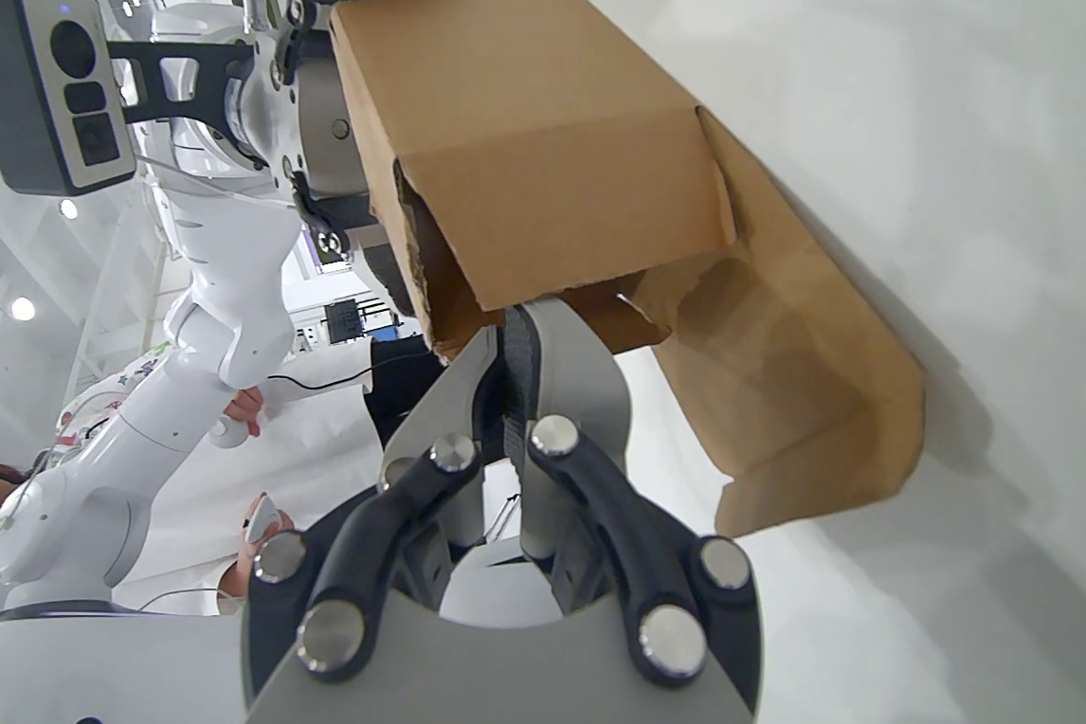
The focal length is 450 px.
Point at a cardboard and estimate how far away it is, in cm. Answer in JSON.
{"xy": [532, 157], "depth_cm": 10.7}
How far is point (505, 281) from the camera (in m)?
0.11
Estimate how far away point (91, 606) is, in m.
0.39
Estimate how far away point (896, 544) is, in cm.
9.5
